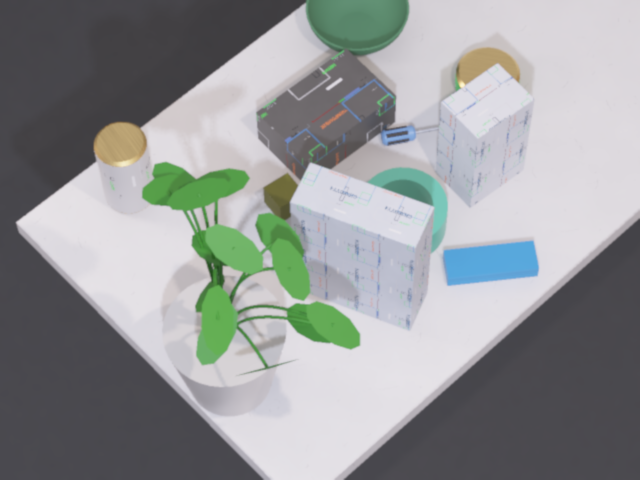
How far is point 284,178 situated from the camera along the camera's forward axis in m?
2.35

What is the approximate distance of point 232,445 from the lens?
2230 mm

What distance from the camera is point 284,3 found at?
3348mm

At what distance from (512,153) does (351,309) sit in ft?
0.94

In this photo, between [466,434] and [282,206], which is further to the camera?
[466,434]

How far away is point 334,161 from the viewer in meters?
2.39

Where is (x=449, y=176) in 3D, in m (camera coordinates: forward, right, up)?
(2.362, 0.166, 0.082)

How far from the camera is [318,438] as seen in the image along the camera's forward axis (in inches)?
87.05

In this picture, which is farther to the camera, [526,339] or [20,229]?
[526,339]

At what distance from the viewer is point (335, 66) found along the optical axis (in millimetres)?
2402

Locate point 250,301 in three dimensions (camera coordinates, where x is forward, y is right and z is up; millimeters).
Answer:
(2157, -81, -72)

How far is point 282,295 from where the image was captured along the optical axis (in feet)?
7.57

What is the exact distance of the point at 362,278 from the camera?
7.264 feet

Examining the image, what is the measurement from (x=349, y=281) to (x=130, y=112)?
110.0cm

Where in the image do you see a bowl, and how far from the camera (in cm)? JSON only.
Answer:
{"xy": [357, 23], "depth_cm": 251.0}

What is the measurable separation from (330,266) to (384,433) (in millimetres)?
211

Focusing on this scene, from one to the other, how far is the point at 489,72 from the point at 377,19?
291mm

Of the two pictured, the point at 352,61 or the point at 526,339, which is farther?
the point at 526,339

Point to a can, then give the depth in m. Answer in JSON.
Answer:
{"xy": [123, 166], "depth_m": 2.267}
